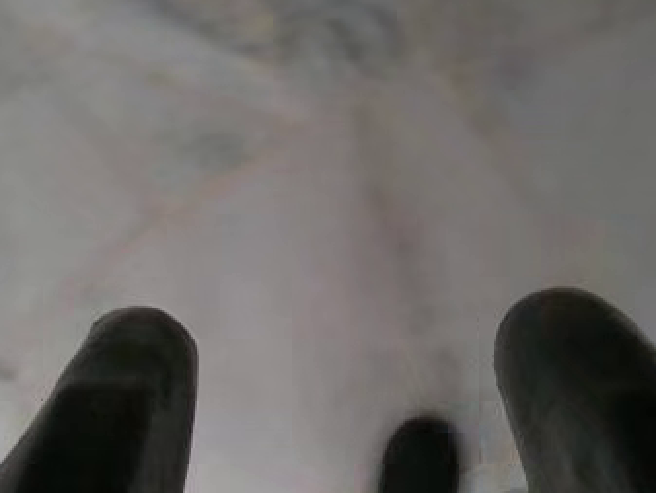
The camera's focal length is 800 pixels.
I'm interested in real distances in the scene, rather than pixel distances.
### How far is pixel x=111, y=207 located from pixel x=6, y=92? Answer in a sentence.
The direct distance between pixel x=111, y=207 and pixel x=6, y=92 works out to 13.3 cm.

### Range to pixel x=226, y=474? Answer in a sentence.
In camera coordinates, pixel x=226, y=474 has a depth of 62.1 cm.

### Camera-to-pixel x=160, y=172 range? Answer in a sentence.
The camera's distance to pixel x=160, y=172 comes out to 64.4 cm.

